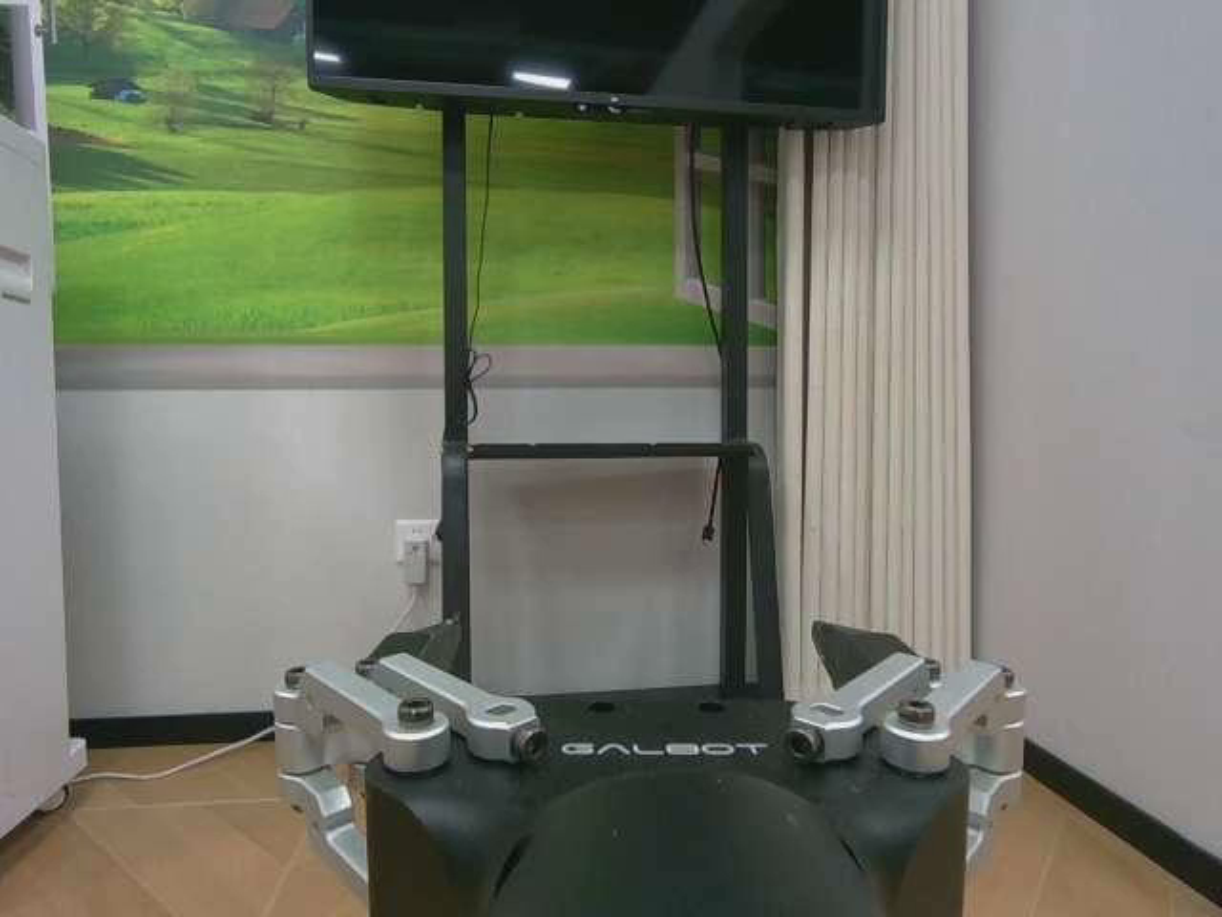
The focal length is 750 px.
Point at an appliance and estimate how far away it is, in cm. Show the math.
Pixel: (766, 62)
Endpoints: (310, 63), (884, 63)
Apparent size = 884 − 310 = 574 px
Actual size ≈ 95.6 cm
Depth = focal length × actual size ÷ apparent size = 750 × 95.6 ÷ 574 = 124.9 cm
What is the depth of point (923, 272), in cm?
139.9
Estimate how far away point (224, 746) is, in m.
1.44
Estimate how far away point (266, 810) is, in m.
1.21
